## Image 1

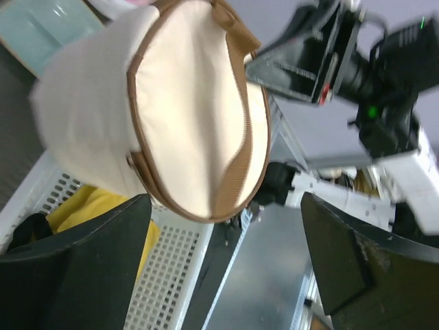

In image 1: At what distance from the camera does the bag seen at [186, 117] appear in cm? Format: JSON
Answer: {"result_cm": 18.4}
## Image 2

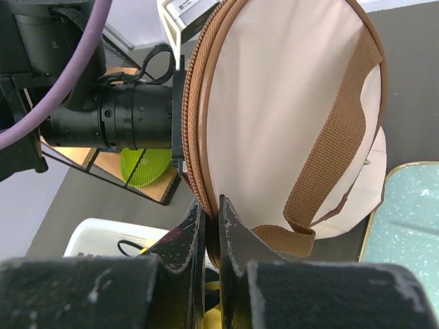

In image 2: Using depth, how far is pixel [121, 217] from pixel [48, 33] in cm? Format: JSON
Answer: {"result_cm": 41.9}
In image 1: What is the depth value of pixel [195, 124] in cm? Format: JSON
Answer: {"result_cm": 19.0}
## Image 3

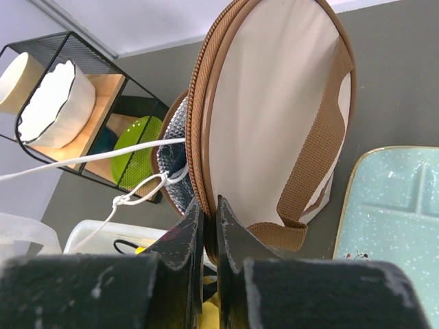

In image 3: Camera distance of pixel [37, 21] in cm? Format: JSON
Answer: {"result_cm": 68.4}
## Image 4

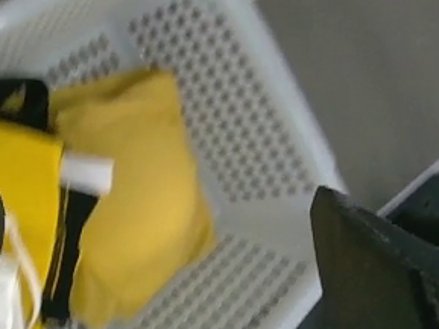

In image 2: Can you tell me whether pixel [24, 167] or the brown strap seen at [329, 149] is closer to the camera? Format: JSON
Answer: {"result": "brown strap seen at [329, 149]"}
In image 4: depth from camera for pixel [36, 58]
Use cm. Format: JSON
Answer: {"result_cm": 39.0}
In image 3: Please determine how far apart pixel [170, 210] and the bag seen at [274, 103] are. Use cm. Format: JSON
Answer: {"result_cm": 34.9}
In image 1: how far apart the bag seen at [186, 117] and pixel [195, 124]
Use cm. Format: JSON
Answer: {"result_cm": 0.9}
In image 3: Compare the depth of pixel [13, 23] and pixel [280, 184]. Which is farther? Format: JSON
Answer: {"result": "pixel [13, 23]"}
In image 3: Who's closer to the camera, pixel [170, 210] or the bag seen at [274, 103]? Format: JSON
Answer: {"result": "bag seen at [274, 103]"}
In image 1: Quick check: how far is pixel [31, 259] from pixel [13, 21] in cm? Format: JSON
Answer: {"result_cm": 40.2}
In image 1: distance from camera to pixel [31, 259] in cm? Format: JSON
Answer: {"result_cm": 6.0}
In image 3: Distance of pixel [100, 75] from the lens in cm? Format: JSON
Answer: {"result_cm": 41.3}
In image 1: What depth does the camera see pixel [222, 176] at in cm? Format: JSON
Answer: {"result_cm": 21.3}
